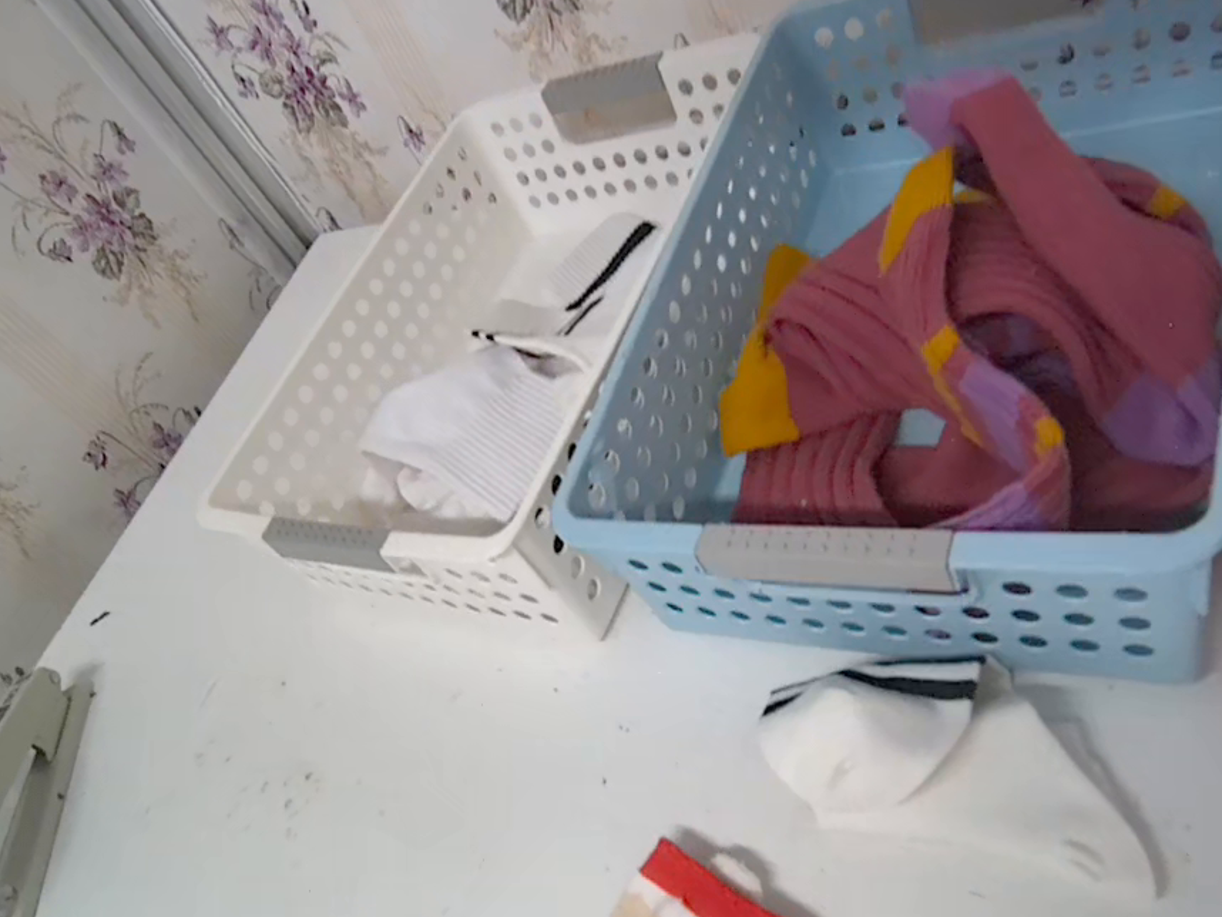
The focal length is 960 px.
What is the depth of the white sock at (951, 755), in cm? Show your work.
Actual size ≈ 10.1 cm
Opposite edges: (769, 714), (1098, 789)
Apparent size = √((1098 − 769)² + (789 − 714)²) = 337 px
Distance = focal length × actual size ÷ apparent size = 960 × 10.1 ÷ 337 = 28.8 cm
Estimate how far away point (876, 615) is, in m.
0.32
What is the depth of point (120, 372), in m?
0.73
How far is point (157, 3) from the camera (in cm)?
69.4
